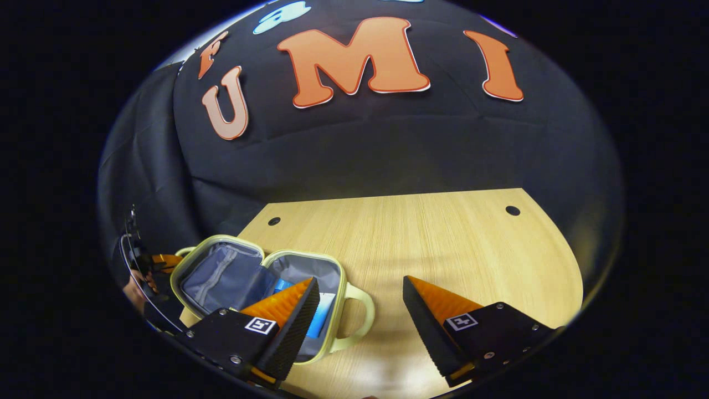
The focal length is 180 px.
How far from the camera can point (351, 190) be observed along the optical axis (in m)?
0.57

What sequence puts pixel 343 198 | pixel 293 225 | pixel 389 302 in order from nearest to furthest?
1. pixel 389 302
2. pixel 293 225
3. pixel 343 198

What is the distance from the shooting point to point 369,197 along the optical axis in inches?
23.08

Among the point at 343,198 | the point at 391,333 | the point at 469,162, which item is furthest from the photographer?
the point at 343,198

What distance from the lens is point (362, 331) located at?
0.23 metres

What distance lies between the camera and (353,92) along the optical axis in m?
0.34

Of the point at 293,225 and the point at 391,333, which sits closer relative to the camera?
the point at 391,333

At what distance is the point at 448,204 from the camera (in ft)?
1.57

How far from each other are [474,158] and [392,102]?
11.07 inches

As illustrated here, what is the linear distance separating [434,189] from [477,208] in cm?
15.2

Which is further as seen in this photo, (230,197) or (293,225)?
(230,197)

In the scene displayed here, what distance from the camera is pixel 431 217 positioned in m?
0.45

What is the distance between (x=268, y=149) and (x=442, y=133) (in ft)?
1.68

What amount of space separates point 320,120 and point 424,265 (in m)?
0.47

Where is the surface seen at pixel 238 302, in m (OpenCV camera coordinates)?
(-0.229, 0.215, 0.229)

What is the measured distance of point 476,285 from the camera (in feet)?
0.83

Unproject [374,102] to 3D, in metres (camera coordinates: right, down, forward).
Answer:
(0.040, -0.270, 0.347)

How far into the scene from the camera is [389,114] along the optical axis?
0.36 metres

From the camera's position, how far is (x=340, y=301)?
25.7cm

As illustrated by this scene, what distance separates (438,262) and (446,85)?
453mm

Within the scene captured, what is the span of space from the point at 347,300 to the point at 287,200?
0.50m

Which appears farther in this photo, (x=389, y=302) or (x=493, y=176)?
(x=493, y=176)

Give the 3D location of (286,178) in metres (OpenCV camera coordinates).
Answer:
(-0.248, -0.102, 0.575)
